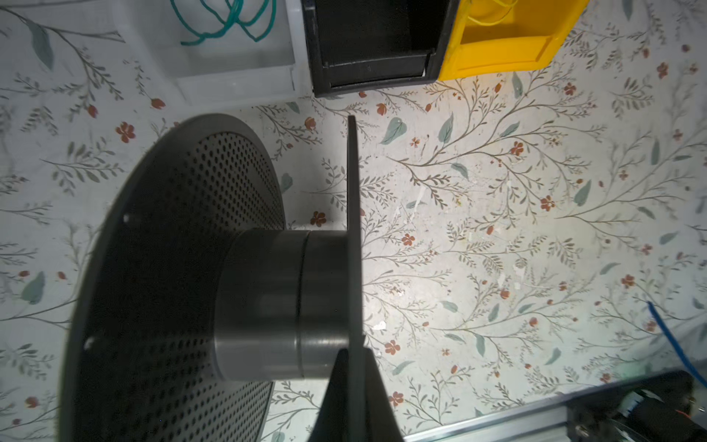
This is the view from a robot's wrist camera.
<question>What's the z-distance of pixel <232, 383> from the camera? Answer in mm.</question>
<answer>124 millimeters</answer>
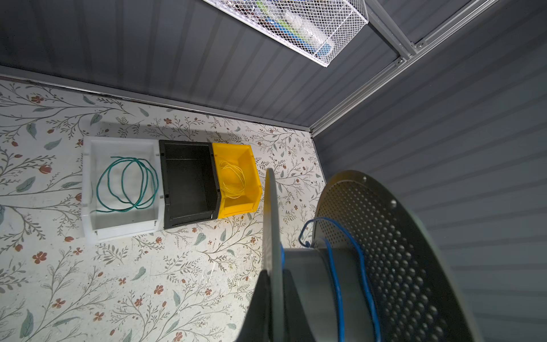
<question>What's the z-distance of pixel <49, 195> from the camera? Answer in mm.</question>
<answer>357 millimeters</answer>
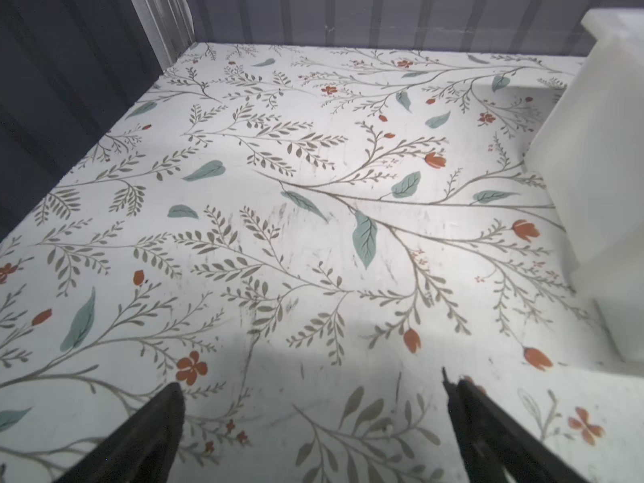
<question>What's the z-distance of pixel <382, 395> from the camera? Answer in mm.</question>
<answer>122 millimeters</answer>
